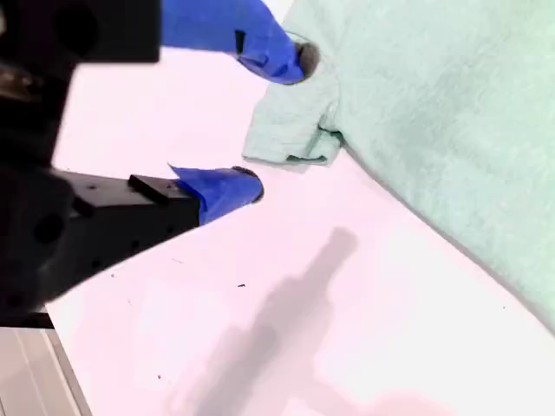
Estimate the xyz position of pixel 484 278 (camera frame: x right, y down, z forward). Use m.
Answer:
(0.075, 0.034, 0.151)

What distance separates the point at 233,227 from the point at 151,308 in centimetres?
8.7

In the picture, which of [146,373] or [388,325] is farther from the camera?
[146,373]

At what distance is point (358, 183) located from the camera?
18.9cm

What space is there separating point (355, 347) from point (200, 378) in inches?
3.94

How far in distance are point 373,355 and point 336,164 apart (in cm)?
10.3

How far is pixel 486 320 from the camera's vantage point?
0.147 m

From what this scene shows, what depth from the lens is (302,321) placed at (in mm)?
189

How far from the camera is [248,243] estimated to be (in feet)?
0.722

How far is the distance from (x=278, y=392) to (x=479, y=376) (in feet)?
0.311

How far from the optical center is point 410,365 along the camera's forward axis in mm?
158

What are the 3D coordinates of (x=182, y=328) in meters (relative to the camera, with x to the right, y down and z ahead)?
(-0.070, 0.087, 0.232)

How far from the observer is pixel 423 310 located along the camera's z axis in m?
0.160

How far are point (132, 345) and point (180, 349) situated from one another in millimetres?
47

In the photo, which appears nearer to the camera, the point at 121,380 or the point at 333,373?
the point at 333,373

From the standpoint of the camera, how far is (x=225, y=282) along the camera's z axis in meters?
0.222

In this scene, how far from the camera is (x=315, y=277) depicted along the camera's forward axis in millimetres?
192

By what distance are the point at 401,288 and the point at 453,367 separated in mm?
37

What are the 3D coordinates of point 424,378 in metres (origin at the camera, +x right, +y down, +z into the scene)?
(0.052, 0.079, 0.154)

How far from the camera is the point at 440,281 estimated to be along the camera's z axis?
0.523 feet

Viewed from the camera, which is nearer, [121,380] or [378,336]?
[378,336]
